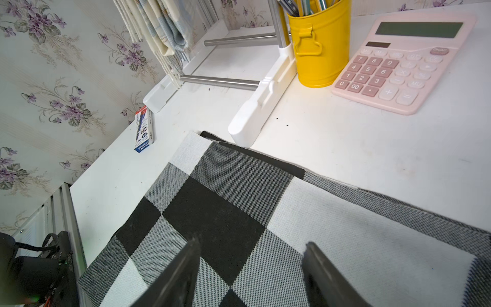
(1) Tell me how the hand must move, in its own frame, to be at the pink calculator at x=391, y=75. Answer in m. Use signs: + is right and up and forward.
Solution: 0.207, 0.070, 0.209
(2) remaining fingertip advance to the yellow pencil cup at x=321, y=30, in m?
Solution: 0.227
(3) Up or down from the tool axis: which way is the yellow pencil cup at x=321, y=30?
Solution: up
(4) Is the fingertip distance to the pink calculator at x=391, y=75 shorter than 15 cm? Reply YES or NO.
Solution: NO.
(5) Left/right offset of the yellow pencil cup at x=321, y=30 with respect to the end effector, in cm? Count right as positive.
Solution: 10.2
